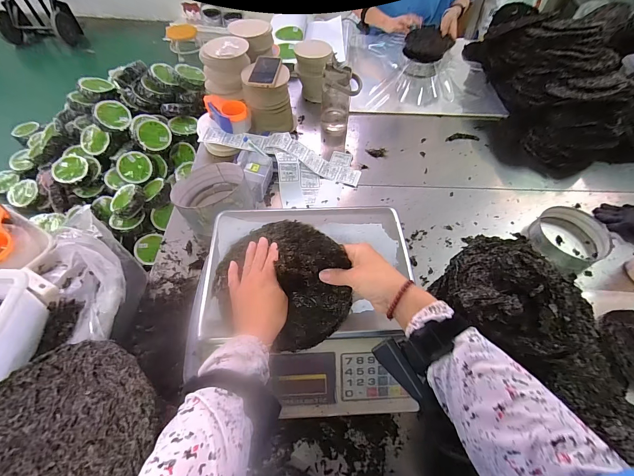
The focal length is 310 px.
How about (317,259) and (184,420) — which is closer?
(184,420)

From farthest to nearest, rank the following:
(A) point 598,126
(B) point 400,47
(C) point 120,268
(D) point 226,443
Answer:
(B) point 400,47, (A) point 598,126, (C) point 120,268, (D) point 226,443

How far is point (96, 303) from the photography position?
585 mm

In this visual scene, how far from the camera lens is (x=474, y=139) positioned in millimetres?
1150

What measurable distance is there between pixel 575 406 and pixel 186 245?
34.32 inches

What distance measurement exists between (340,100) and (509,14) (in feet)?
3.40

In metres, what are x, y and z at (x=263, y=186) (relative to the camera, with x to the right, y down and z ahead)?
(-0.162, -0.156, 0.916)

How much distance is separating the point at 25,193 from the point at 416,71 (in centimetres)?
212.1

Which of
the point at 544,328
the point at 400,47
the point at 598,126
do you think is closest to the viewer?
the point at 544,328

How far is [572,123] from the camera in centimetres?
103.2

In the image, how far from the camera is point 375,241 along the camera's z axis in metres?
0.52

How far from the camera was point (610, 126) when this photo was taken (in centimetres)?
100.9

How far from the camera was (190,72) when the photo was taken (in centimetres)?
170.6

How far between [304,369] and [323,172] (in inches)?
27.27

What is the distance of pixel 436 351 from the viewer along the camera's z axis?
31.7 centimetres

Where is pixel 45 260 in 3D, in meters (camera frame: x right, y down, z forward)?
(-0.557, 0.046, 0.625)

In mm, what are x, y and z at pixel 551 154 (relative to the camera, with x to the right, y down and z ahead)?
(837, -296, 1090)

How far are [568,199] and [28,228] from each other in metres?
1.57

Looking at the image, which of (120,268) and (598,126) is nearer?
(120,268)

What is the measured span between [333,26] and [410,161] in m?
0.97

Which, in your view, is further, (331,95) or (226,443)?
(331,95)

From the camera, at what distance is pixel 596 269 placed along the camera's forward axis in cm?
87.1

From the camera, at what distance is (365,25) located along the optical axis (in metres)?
1.51
